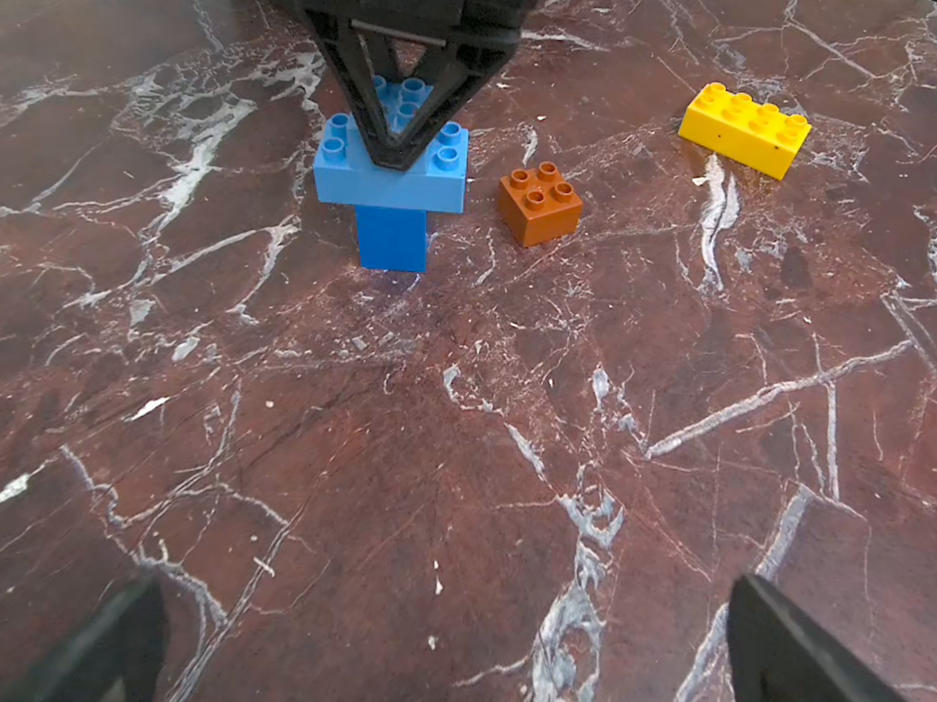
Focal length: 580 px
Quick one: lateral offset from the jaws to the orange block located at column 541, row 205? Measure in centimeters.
The side offset from the fingertips to the orange block located at column 541, row 205 works out to 4.9cm right.
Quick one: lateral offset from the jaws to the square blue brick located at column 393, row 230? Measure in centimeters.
The side offset from the fingertips to the square blue brick located at column 393, row 230 works out to 2.1cm left.
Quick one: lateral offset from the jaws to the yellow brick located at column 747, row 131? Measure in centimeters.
The side offset from the fingertips to the yellow brick located at column 747, row 131 works out to 17.6cm right.
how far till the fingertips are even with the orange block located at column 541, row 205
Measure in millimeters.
The remaining forward travel before the fingers are even with the orange block located at column 541, row 205 is 203mm.
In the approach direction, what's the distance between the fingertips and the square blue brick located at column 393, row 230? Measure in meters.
Projected onto the approach axis, the distance from the fingertips to the square blue brick located at column 393, row 230 comes to 0.179m.
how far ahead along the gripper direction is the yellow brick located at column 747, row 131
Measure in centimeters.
The fingertips would come level with the yellow brick located at column 747, row 131 after a forward move of 26.8cm.
